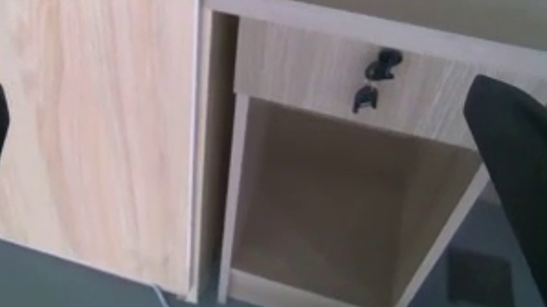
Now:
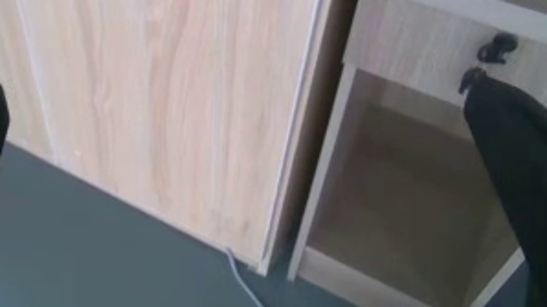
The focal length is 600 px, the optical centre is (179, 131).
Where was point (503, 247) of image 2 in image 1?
[421, 240]
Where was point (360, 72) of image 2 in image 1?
[254, 100]
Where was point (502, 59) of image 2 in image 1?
[390, 75]
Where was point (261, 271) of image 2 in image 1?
[191, 299]
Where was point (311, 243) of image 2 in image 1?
[235, 265]
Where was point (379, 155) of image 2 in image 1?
[289, 160]
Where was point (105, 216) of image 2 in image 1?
[20, 269]
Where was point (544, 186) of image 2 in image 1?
on the gripper
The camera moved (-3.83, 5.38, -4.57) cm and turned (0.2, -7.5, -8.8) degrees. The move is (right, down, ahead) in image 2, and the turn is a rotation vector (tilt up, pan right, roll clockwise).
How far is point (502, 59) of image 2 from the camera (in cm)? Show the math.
Match in image 1: (390, 75)
Lens distortion: small
With the camera's turn undone = (390, 75) rotated by (-0.2, 7.5, 8.8) degrees = (489, 115)
Parallax in y = 115 - 59 = 56 px
Pixels from centre = 115 - 131 = -16 px
Depth = (focal length · move down - pixels from centre · move ahead) / parallax = (600 · 5.38 - (-16) · (-4.57)) / 56 = (3228 - 73.12) / 56 = 3154.88 / 56 = 56.3 cm
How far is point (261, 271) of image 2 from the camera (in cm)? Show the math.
Match in image 1: (191, 299)
Lens distortion: small
With the camera's turn undone = (191, 299) rotated by (-0.2, 7.5, 8.8) degrees = (244, 309)
Parallax in y = 309 - 271 = 38 px
Pixels from centre = 309 - 131 = 178 px
Depth = (focal length · move down - pixels from centre · move ahead) / parallax = (600 · 5.38 - 178 · (-4.57)) / 38 = (3228 - (-813.46)) / 38 = 4041.46 / 38 = 106.4 cm
